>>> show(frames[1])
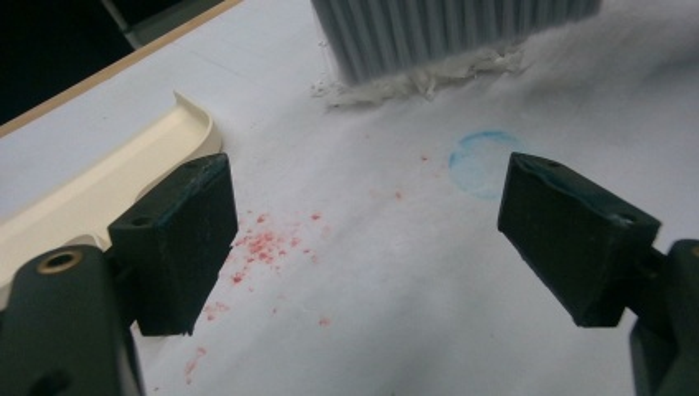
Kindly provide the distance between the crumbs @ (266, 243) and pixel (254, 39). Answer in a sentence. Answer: My estimate is 25.6 cm.
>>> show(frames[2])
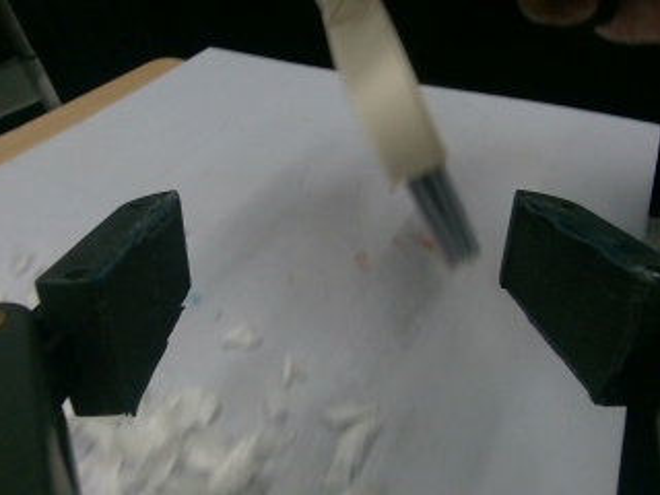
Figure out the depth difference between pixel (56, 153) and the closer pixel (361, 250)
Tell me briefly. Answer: By about 11.4 cm.
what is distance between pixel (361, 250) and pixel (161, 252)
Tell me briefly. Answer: Roughly 21.1 cm in a straight line.
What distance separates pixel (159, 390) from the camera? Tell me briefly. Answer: Close to 22.7 cm.
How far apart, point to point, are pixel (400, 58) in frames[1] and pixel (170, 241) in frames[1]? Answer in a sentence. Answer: I get 17.0 cm.
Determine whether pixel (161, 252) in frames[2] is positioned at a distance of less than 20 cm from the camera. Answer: Yes.
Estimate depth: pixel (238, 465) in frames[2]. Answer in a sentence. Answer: That's 19.9 cm.
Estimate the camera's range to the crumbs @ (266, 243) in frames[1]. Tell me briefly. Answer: Around 19.1 cm.
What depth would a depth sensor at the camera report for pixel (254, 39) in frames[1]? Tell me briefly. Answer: 36.1 cm.
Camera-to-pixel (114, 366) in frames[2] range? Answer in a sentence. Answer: The depth is 7.4 cm.
